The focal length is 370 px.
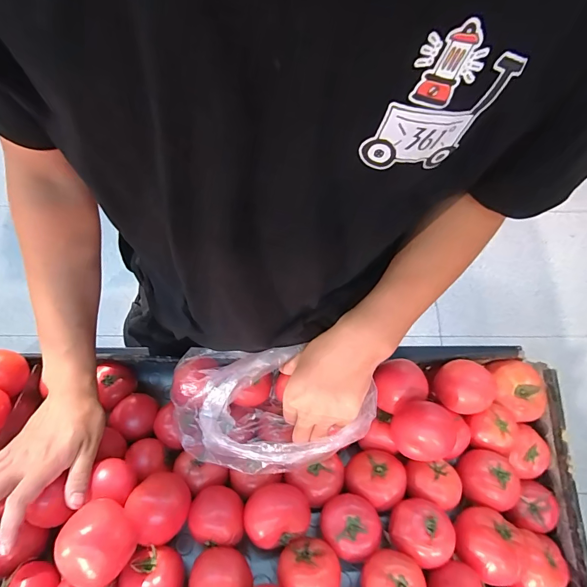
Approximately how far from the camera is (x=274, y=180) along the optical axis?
0.241 meters

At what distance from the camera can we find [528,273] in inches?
67.53

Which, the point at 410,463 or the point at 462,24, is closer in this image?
the point at 462,24

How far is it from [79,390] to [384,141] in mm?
394

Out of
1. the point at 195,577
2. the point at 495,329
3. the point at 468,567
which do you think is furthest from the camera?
the point at 495,329

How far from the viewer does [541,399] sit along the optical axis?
547 millimetres

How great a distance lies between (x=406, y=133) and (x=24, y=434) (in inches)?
18.16

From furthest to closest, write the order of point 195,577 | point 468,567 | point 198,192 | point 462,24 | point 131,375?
1. point 131,375
2. point 468,567
3. point 195,577
4. point 198,192
5. point 462,24

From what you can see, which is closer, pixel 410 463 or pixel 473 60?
pixel 473 60

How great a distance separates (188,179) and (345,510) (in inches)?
14.99

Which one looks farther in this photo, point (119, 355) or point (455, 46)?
point (119, 355)

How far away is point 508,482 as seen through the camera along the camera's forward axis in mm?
450

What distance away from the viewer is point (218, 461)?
40.5 centimetres

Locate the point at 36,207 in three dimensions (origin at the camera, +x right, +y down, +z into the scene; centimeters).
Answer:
(-26.7, -8.8, 37.2)

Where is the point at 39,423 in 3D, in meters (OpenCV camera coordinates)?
(-0.280, 0.144, 0.373)

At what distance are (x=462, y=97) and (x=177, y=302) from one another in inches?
12.74

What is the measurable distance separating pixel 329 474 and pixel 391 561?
10.7cm

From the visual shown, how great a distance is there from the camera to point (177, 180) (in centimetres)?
24.4

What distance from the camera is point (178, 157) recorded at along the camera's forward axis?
0.231m

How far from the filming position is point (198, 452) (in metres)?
0.428

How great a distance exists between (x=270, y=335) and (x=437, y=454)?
0.244 metres

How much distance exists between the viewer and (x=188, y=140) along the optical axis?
221 mm

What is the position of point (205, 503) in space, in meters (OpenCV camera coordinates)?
(-0.100, 0.238, 0.389)
